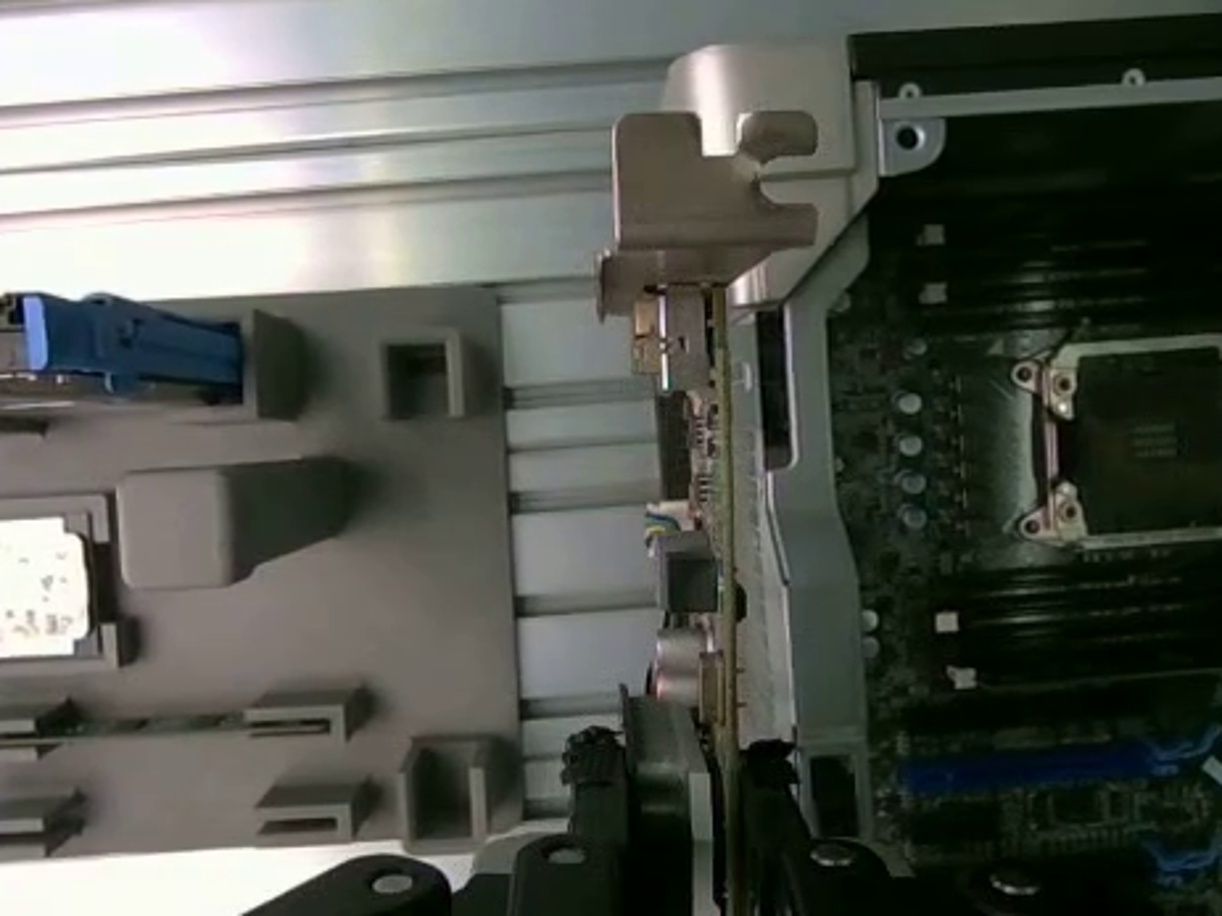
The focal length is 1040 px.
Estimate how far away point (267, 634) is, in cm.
39.2
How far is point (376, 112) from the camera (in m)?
0.390
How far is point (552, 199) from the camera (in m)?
0.392
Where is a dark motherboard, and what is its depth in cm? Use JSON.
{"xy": [1165, 669], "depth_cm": 38.1}
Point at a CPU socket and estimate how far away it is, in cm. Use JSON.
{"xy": [1146, 444], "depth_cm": 37.8}
